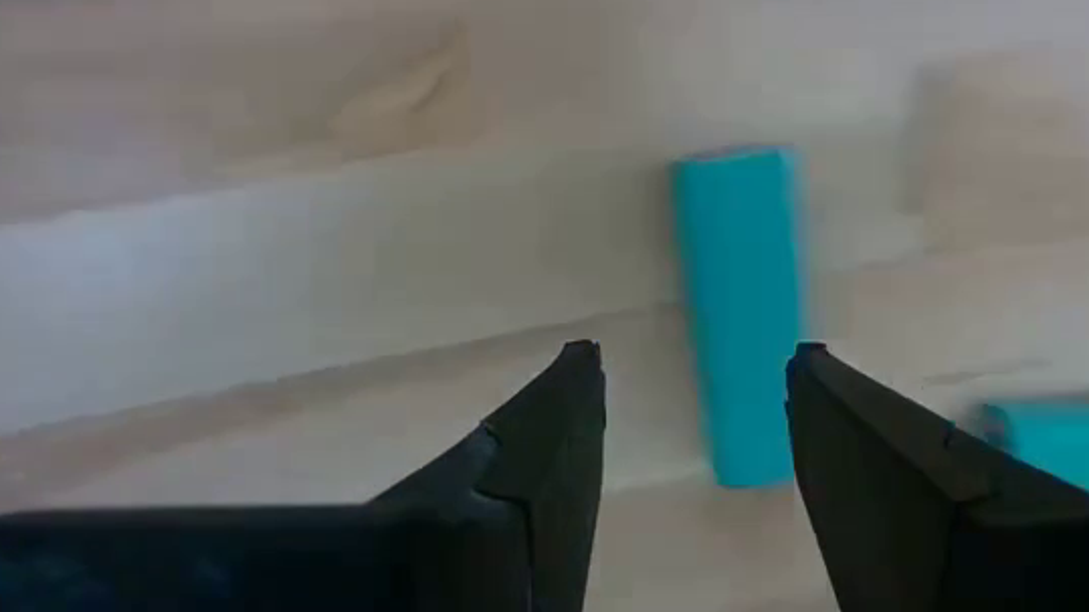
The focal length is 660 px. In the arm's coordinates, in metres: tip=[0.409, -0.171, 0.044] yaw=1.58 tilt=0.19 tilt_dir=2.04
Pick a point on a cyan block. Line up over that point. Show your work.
Cyan block: pixel (738, 314)
Where the gripper would land: (648, 286)
Offset right in the image ~ 0.017 m
Offset up in the image ~ -0.003 m
Image right, in the arm's axes = (cos(yaw), sin(yaw)) = (cos(1.58), sin(1.58)) = (-0.009, 1.000)
Image up, in the arm's axes = (-sin(yaw), cos(yaw)) = (-1.000, -0.009)
Move = offset right * image right + offset up * image up = 0.017 * (-0.009, 1.000) + (-0.003) * (-1.000, -0.009) = (0.003, 0.017) m
Goal = tip + move = (0.409, -0.171) + (0.003, 0.017) = (0.412, -0.154) m
Length of the move = sqrt(0.003**2 + 0.017**2) = 0.017 m
Lined up before the move (within 0.02 m)? 0.017 < 0.02, so yes
